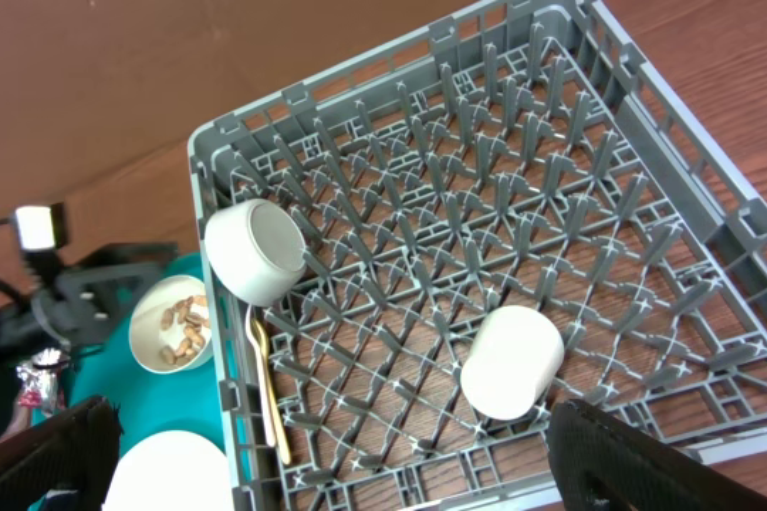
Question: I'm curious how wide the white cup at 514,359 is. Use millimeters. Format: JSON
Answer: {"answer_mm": 65}

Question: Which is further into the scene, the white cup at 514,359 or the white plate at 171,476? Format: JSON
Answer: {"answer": "white plate"}

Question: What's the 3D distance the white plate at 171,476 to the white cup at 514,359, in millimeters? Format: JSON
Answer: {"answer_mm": 400}

